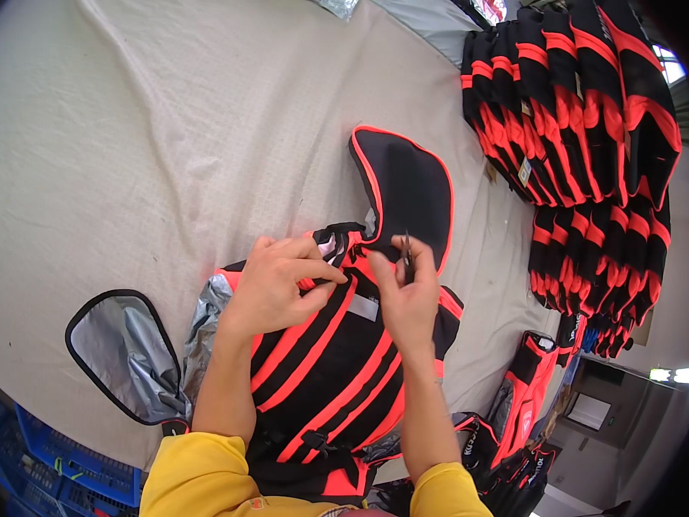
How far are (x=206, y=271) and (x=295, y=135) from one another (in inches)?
10.19

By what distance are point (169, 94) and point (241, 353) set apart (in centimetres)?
41.3

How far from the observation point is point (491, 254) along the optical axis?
652 mm

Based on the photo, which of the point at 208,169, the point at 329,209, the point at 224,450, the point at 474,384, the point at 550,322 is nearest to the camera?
the point at 224,450

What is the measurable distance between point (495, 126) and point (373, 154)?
1.346 ft

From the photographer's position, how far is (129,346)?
11.68 inches

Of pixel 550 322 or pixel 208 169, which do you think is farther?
pixel 550 322

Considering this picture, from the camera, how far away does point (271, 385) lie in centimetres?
35.6

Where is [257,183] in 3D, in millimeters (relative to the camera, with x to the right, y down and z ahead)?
(-132, -116, 379)

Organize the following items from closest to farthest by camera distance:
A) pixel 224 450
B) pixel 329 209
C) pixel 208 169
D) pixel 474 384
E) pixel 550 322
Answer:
1. pixel 224 450
2. pixel 208 169
3. pixel 329 209
4. pixel 474 384
5. pixel 550 322

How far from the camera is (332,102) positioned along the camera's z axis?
1.361 ft

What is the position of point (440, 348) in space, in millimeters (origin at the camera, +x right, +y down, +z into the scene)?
(205, 188, 506)

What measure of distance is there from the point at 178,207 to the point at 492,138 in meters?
0.704

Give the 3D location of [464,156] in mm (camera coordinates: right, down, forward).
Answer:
(307, -253, 577)

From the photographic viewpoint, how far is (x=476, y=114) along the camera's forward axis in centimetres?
55.3

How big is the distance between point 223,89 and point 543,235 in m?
0.990

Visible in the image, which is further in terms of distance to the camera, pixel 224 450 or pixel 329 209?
pixel 329 209

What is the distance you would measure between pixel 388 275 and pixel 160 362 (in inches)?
13.99

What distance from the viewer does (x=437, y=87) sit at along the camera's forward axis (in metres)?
0.532

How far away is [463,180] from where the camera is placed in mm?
575

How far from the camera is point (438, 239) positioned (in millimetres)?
501

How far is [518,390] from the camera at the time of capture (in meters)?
0.658
